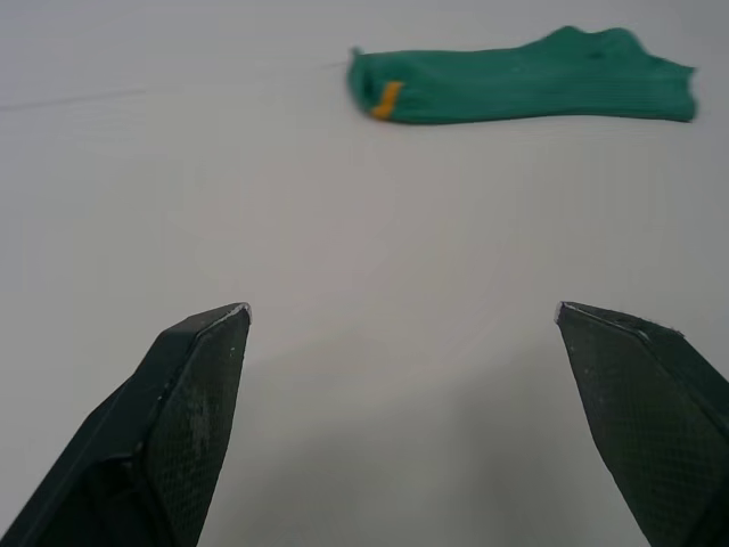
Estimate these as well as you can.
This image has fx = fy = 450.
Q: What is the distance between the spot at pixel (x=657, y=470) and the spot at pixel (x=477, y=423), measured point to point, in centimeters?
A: 5.5 centimeters
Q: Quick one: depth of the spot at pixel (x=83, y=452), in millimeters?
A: 56 millimeters
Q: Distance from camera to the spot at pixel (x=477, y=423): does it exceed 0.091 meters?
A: yes
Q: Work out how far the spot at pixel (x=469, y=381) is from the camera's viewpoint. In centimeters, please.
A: 13.1 centimeters
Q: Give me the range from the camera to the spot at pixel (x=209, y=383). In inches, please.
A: 2.9 inches
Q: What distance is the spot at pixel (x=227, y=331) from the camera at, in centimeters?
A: 8.5 centimeters
